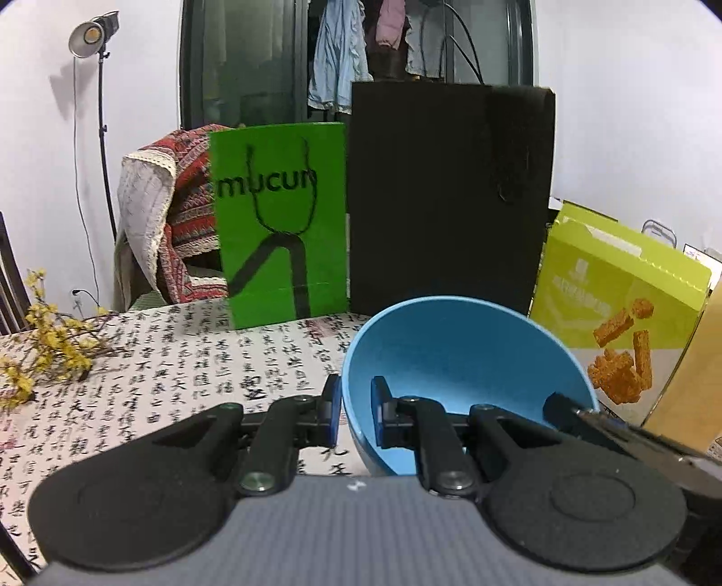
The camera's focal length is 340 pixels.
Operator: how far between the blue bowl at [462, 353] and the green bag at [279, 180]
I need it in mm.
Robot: 310 mm.
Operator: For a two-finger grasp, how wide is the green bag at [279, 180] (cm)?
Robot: 17.6 cm.
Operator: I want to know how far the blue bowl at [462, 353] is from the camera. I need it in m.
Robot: 0.245 m.
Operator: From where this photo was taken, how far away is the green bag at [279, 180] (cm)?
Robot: 40.6 cm.
